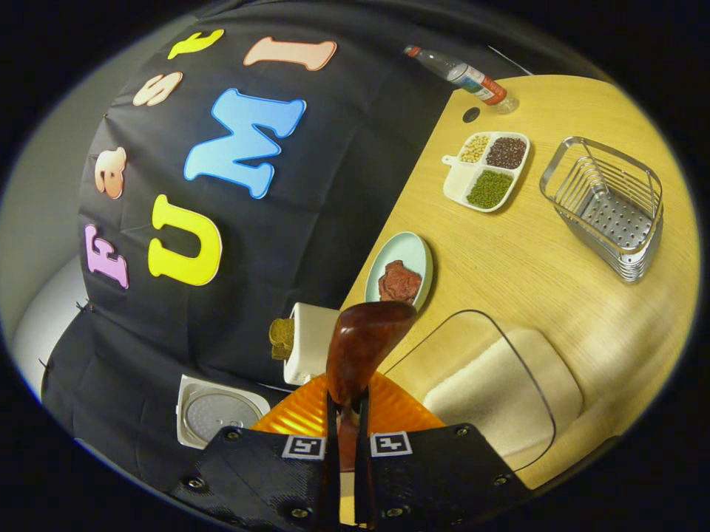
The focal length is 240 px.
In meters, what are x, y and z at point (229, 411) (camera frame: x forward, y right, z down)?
(0.398, -0.291, 0.390)

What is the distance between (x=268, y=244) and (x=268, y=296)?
0.207 m

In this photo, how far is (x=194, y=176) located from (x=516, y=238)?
78.7 cm

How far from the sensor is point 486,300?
0.263 meters

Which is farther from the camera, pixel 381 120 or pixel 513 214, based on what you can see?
pixel 381 120

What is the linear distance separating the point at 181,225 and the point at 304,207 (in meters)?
0.418

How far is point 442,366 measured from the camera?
285 millimetres

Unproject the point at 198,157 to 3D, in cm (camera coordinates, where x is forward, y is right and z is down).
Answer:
(51.7, -45.6, -37.1)

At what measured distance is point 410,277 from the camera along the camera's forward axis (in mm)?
410

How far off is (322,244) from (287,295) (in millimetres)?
230

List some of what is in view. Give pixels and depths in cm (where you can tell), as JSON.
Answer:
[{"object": "bottle", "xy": [461, 74]}, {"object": "clear rice container", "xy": [498, 391]}, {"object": "wire chopstick holder", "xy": [609, 207]}, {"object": "wooden table", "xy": [535, 266], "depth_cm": 20.7}, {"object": "white toaster", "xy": [310, 340], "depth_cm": 43.9}, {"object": "wooden spoon", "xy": [364, 343], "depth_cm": 8.2}]

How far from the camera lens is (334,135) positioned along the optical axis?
0.548 m

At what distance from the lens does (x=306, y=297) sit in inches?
30.26

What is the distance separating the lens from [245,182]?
579 millimetres

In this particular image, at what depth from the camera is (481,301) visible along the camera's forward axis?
0.270 m

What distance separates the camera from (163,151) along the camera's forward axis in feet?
1.592

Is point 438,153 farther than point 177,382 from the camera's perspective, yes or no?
No

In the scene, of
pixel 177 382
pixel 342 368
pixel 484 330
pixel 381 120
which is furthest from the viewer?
pixel 177 382
